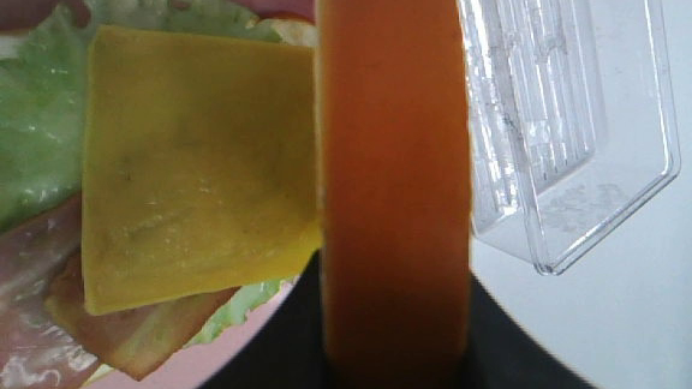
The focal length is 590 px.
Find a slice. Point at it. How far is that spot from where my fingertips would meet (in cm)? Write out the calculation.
Where the fingertips would meet: at (381, 290), depth ≈ 12.1 cm
Slice: at (198, 172), depth ≈ 18.3 cm
Ahead = object depth - fingertip depth = 18.3 - 12.1 = 6.2 cm
Right of the fingertips ≈ -5.6 cm
Down from the fingertips ≈ -2.0 cm
Total distance = sqrt(ahead^2 + right^2 + down^2) = sqrt(6.2^2 + (-5.6)^2 + (-2.0)^2) = 8.6 cm
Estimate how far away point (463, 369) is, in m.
0.08
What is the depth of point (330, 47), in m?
0.08
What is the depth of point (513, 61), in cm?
32.9
